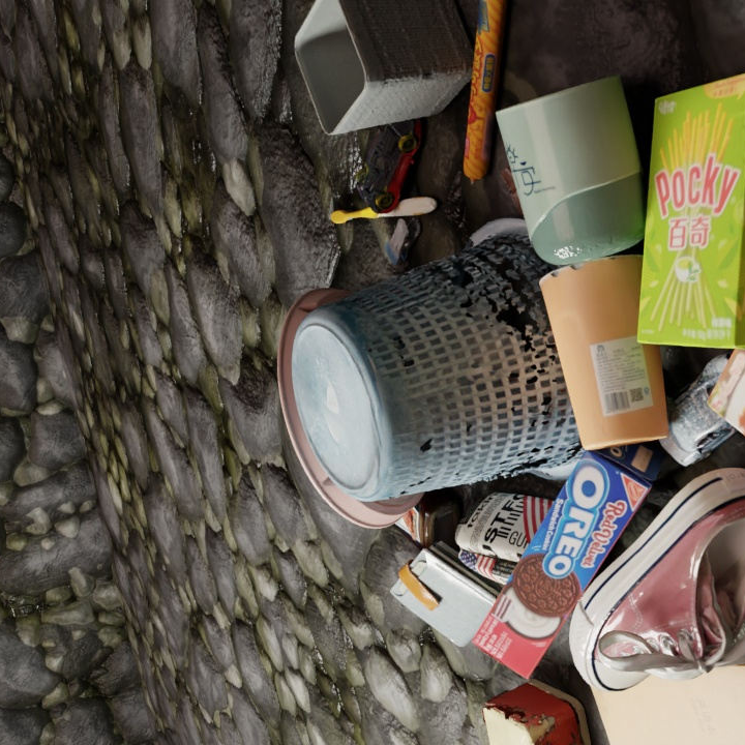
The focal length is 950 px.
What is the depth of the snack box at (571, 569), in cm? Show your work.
Opposite edges: (638, 444), (498, 662)
Physical size ≈ 19.9 cm
Size in the image = sqrt((638 - 498)^2 + (662 - 444)^2) = 259 px
Distance = focal length * physical size / size in the image = 950 * 19.9 / 259 = 73.0 cm
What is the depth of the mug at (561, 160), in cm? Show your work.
Opposite edges: (556, 92), (599, 258)
Physical size ≈ 11.5 cm
Size in the image = sqrt((599 - 556)^2 + (258 - 92)^2) = 171 px
Distance = focal length * physical size / size in the image = 950 * 11.5 / 171 = 63.9 cm
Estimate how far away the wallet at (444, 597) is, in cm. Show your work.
Opposite edges: (400, 568), (481, 624)
Physical size ≈ 10.0 cm
Size in the image = sqrt((481 - 400)^2 + (624 - 568)^2) = 98 px
Distance = focal length * physical size / size in the image = 950 * 10.0 / 98 = 96.9 cm
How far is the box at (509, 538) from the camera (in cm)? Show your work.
Opposite edges: (533, 495), (484, 578)
Physical size ≈ 8.6 cm
Size in the image = sqrt((533 - 484)^2 + (578 - 495)^2) = 96 px
Distance = focal length * physical size / size in the image = 950 * 8.6 / 96 = 85.1 cm
